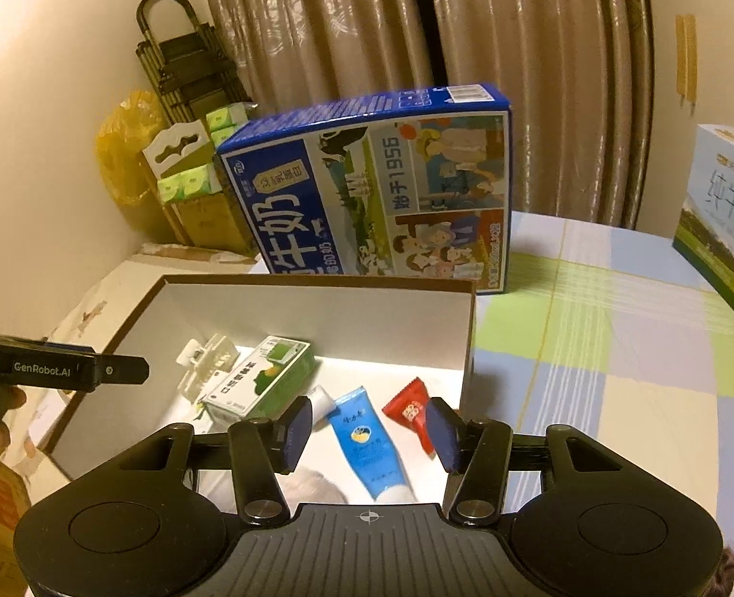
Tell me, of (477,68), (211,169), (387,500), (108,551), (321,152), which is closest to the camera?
(108,551)

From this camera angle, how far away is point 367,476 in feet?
0.872

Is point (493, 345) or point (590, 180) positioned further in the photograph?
point (590, 180)

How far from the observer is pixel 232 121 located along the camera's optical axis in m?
1.207

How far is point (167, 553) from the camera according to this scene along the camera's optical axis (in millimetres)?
39

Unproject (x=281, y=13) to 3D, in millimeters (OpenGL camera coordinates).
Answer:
(-386, 1293, -1227)

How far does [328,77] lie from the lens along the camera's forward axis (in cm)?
140.9

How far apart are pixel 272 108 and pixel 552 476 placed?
1.926 m

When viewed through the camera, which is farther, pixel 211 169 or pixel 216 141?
pixel 216 141

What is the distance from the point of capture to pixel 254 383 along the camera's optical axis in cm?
31.5

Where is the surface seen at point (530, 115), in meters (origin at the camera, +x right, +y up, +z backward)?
(0.593, 0.677, -1.109)

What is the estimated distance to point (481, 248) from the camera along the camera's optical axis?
0.368m

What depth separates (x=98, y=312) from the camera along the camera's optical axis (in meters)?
1.152

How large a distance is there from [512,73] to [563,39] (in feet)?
0.824

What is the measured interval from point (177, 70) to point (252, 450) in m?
1.891

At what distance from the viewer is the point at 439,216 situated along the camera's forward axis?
1.137 ft

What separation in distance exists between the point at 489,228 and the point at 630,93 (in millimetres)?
1060

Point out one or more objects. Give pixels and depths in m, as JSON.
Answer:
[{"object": "milk carton", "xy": [370, 187], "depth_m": 0.333}, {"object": "red sachet", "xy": [411, 412], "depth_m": 0.296}, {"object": "blue tube", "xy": [370, 443], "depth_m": 0.294}]
